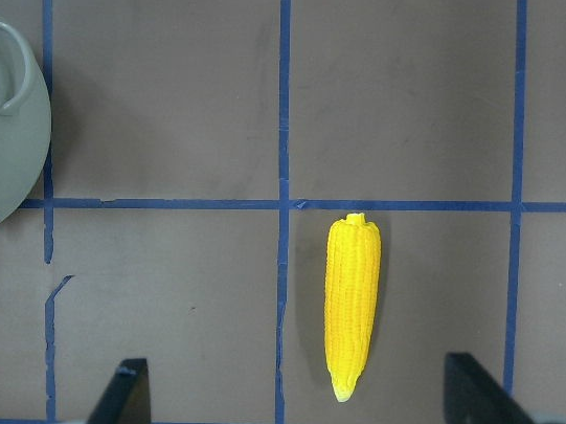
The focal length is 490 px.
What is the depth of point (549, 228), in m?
0.49
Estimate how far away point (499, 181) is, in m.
0.49
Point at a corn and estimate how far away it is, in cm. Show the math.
Location: (354, 240)
Endpoints: (344, 401), (356, 213)
Apparent size = √((356 − 344)² + (401 − 213)²) = 188 px
Real size ≈ 19.0 cm
Depth = focal length × real size / apparent size = 490 × 19.0 / 188 = 49.5 cm
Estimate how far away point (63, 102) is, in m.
0.50
